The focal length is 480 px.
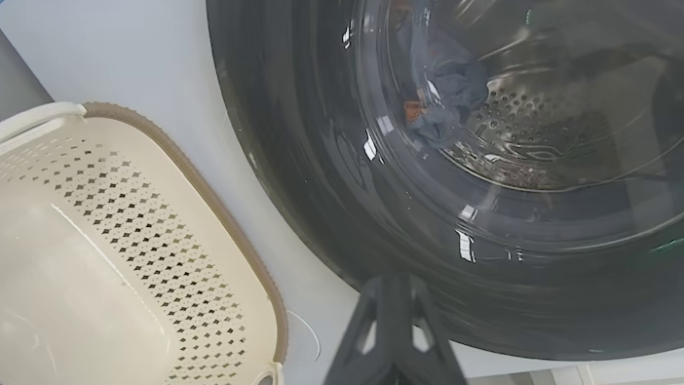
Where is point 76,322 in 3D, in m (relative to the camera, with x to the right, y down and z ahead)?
(-0.247, 0.122, 0.477)

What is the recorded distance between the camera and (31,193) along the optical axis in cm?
45.2

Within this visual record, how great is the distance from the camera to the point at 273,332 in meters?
0.495

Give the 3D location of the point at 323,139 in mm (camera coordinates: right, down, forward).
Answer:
(-13, -39, 366)

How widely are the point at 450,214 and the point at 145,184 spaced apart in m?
0.279

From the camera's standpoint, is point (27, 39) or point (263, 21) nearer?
point (263, 21)

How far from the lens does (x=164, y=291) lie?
0.522 metres

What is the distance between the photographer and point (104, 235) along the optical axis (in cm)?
50.2

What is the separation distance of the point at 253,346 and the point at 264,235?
0.386ft

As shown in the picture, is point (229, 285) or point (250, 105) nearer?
point (250, 105)

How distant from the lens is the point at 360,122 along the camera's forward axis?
1.236 feet

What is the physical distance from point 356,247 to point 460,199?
0.325 ft

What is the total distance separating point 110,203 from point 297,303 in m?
0.205

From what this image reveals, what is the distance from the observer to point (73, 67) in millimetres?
464

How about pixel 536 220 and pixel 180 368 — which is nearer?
pixel 536 220

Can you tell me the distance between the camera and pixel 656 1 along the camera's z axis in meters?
0.293

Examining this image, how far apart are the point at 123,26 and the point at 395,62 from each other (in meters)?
0.229

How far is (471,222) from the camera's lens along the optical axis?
40.3 centimetres

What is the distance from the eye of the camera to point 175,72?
1.383ft

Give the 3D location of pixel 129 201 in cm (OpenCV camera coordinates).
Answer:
(-19.8, 0.9, 47.7)

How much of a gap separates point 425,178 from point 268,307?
0.214m
